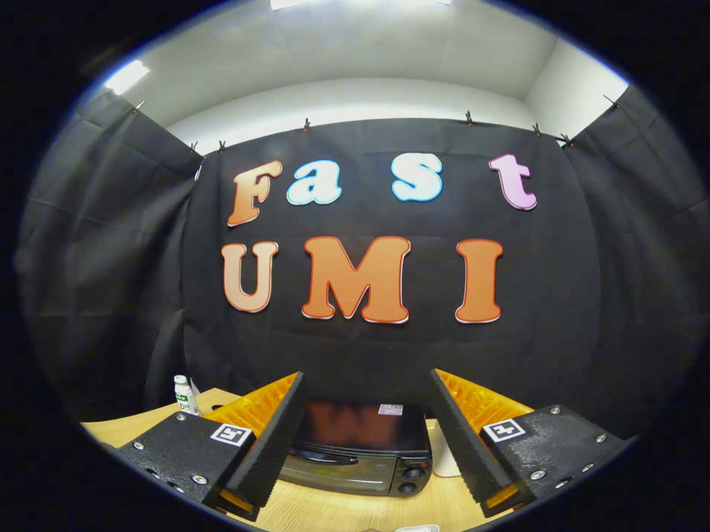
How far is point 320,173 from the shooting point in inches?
34.31

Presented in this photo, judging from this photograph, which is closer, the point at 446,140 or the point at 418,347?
the point at 418,347

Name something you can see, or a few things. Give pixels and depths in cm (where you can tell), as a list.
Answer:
- green label (185, 394): 39.5 cm
- black toaster oven (362, 448): 25.9 cm
- wooden table (342, 510)

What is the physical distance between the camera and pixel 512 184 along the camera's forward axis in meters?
0.710

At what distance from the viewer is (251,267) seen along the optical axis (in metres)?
0.855

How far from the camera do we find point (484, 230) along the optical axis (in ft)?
2.304

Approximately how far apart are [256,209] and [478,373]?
1.062 metres

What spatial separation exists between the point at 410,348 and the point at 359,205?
1.846 feet

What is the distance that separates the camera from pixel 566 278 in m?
0.602

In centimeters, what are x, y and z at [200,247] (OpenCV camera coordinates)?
(-69.8, -10.1, 93.0)

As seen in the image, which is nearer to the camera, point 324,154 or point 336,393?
point 336,393

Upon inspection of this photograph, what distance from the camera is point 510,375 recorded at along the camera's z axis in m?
0.587

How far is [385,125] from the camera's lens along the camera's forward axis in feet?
2.861

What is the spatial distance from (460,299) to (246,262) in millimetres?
768

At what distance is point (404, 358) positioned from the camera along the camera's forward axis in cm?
67.8

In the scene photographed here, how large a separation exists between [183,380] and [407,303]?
2.250ft

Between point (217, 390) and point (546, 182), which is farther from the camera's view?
point (217, 390)

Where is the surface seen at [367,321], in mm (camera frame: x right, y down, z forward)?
(39, 194, 725)
